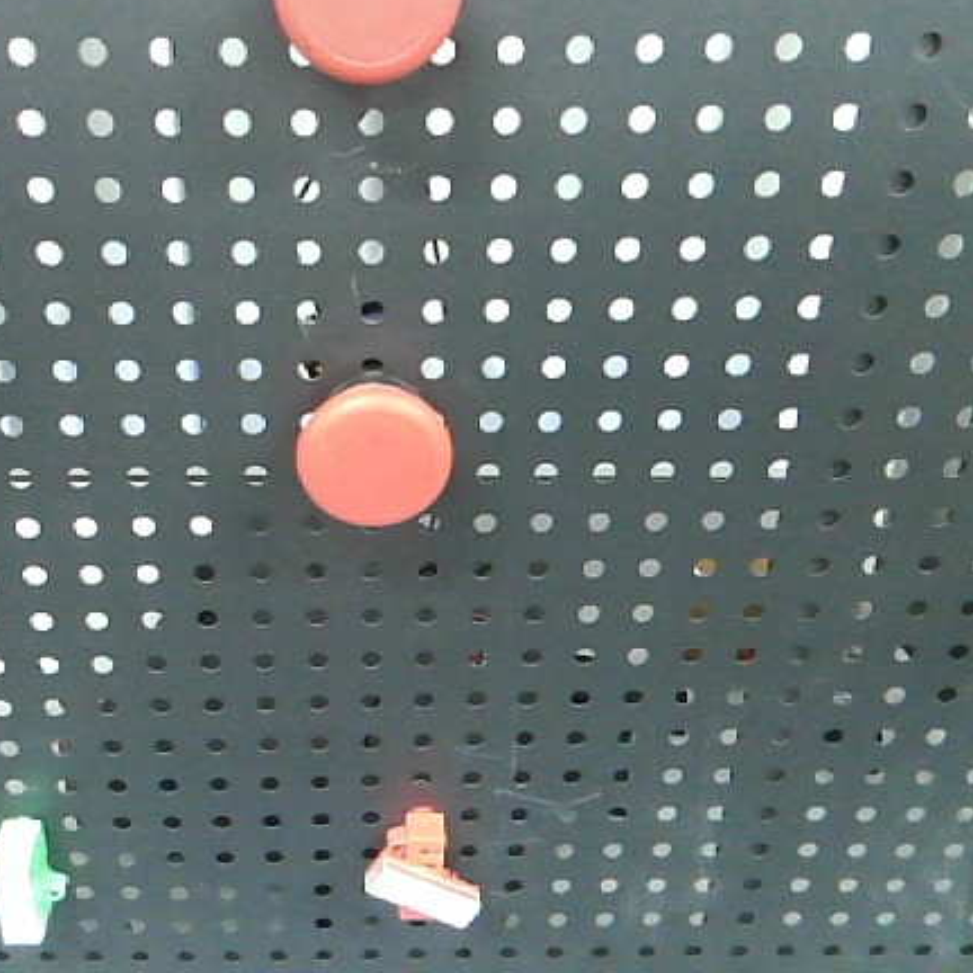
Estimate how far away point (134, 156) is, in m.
0.261
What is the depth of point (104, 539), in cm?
30.6
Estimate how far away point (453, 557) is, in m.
0.312
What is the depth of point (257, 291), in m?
0.277
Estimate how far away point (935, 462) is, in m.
0.302
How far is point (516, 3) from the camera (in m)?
0.249
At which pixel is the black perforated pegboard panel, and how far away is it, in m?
(595, 480), 0.300 m
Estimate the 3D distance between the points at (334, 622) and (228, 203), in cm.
12.5
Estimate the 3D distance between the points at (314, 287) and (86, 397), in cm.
6.7
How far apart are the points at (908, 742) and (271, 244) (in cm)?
25.0
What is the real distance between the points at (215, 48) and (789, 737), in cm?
26.4
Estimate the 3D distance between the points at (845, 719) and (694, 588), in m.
0.072
